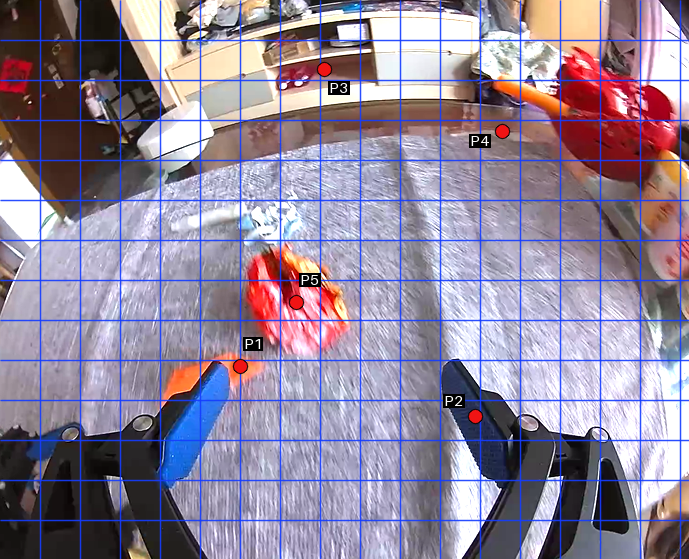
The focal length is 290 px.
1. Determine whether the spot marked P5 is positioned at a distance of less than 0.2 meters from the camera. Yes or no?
yes
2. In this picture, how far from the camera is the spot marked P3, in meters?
about 1.31 meters
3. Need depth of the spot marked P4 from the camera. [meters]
about 0.29 meters
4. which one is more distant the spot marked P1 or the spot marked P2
the spot marked P1
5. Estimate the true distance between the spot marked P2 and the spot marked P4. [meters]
about 0.36 meters
